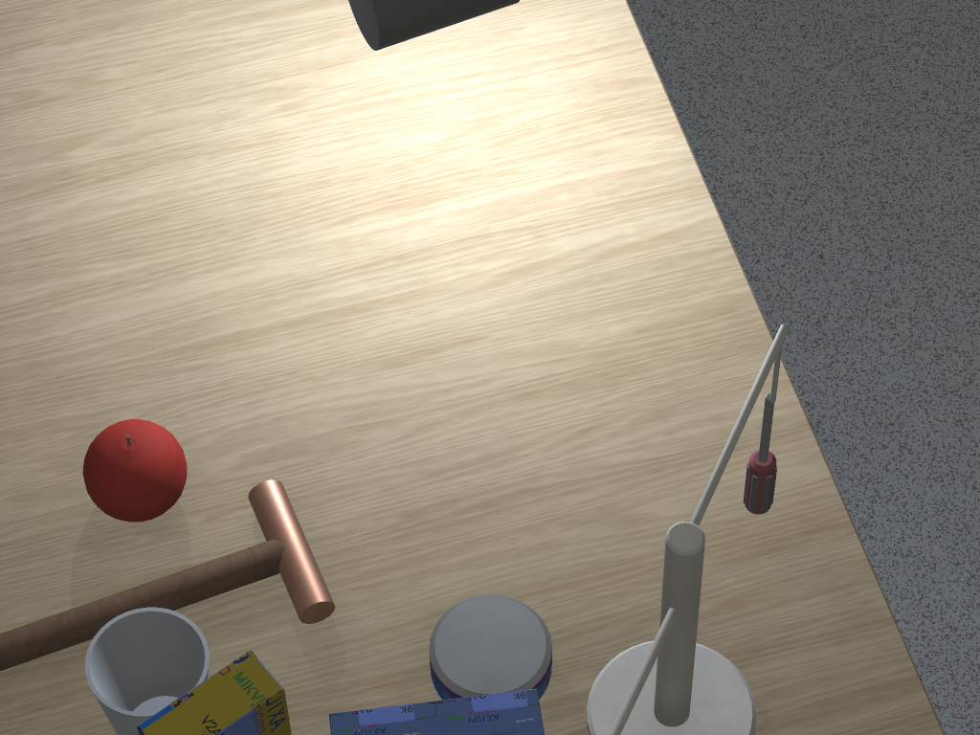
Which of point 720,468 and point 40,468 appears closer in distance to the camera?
point 720,468

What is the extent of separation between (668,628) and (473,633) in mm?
201

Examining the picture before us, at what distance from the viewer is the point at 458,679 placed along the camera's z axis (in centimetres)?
191.3

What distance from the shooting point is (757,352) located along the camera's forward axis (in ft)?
6.926

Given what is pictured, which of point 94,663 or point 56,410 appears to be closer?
point 94,663

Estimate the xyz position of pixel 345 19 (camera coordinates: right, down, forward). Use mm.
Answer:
(-119, -288, 2313)

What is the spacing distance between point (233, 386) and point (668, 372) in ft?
1.074

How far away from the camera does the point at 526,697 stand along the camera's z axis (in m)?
1.856

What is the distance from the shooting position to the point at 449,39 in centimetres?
229.9

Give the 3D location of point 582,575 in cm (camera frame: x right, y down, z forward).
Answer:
(6.6, 14.9, 200.0)

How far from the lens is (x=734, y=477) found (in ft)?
6.715

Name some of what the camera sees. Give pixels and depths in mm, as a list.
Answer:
- screwdriver (762, 469): 1940 mm
- hammer (193, 585): 1973 mm

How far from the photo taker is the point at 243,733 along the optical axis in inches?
69.41

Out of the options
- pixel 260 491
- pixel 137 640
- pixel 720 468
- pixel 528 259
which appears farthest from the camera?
pixel 528 259

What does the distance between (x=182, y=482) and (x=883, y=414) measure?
54.20 inches

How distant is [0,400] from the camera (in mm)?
2096

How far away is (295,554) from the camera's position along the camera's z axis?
1.983m

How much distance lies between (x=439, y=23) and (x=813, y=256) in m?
1.518
